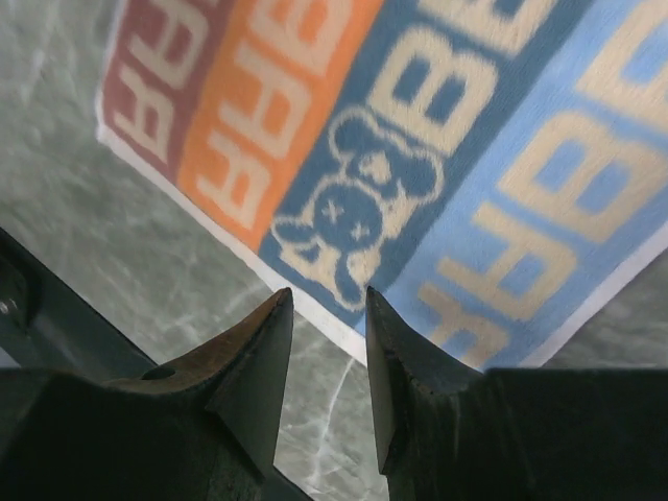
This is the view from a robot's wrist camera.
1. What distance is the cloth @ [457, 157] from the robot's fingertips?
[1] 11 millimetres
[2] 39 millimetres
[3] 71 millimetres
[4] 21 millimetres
[3]
